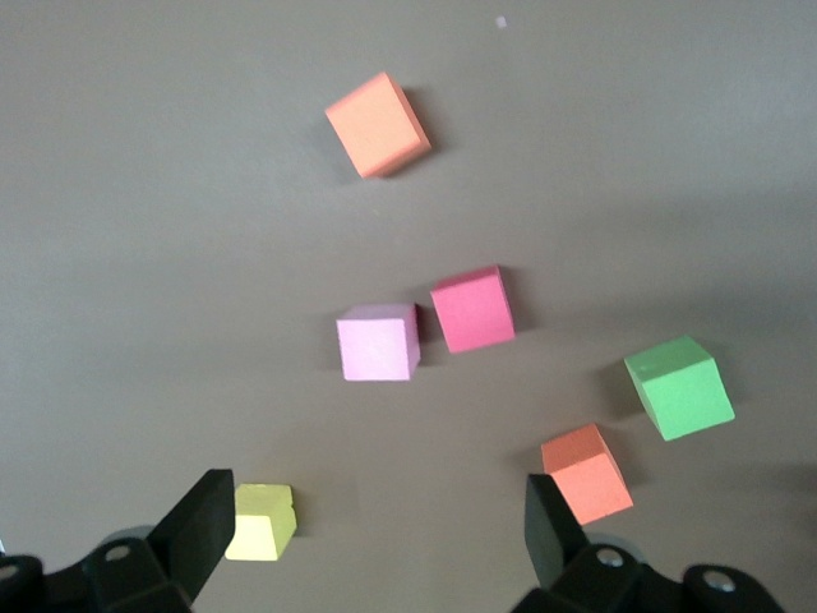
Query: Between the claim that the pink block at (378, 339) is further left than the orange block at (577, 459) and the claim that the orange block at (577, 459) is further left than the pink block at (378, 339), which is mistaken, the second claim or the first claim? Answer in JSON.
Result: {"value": "the second claim"}
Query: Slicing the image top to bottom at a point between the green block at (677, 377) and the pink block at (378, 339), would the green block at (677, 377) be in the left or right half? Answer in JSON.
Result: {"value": "right"}
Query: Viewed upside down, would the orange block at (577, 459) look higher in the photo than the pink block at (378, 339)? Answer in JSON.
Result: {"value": "yes"}
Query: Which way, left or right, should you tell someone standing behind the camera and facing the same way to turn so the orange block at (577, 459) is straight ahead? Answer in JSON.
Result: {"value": "right"}
